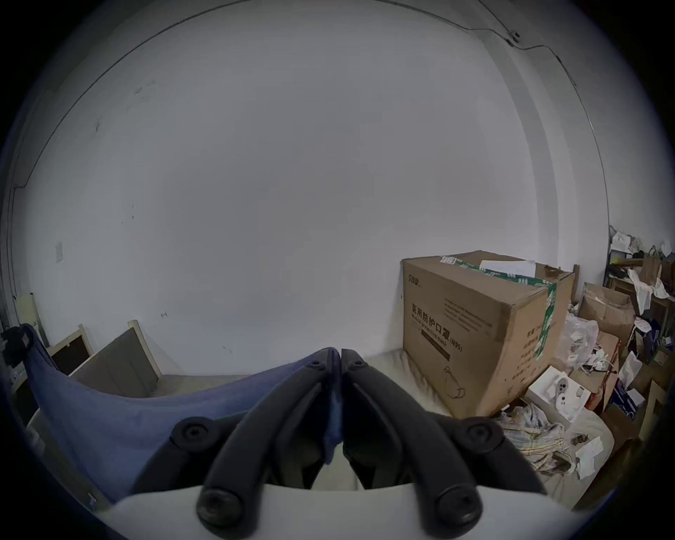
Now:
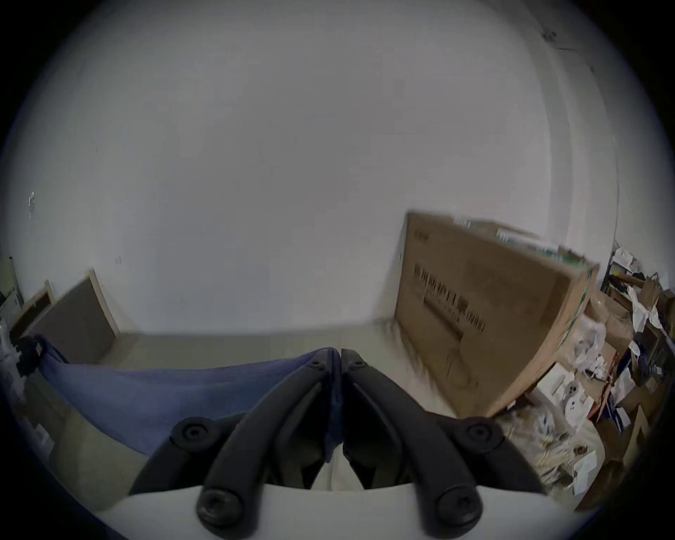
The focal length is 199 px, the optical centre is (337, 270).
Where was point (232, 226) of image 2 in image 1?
[266, 287]
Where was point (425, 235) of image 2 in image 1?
[416, 279]
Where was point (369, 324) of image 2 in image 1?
[381, 354]
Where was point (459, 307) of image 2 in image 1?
[444, 335]
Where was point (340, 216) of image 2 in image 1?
[348, 273]
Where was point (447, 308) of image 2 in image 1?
[437, 336]
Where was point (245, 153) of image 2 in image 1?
[271, 231]
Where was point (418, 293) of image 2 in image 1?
[417, 327]
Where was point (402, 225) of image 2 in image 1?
[399, 272]
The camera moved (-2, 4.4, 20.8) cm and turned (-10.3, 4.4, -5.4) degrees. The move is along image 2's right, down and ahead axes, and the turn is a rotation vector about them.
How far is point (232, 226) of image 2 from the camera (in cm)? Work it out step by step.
Match in image 1: (266, 287)
Lens distortion: too large to triangulate
Estimated depth ~ 60.9 cm
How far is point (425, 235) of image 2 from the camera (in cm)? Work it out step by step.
Match in image 1: (416, 279)
Lens distortion: too large to triangulate
Estimated depth ~ 62.5 cm
